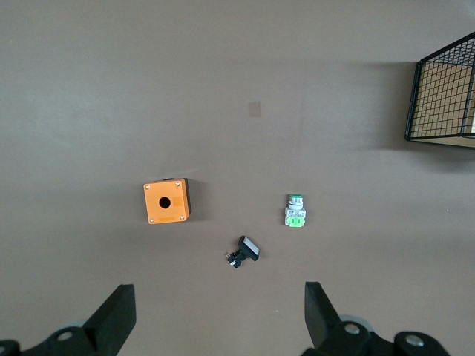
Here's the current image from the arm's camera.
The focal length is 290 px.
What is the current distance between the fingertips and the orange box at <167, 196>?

Approx. 394 millimeters

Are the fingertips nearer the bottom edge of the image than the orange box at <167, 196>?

Yes

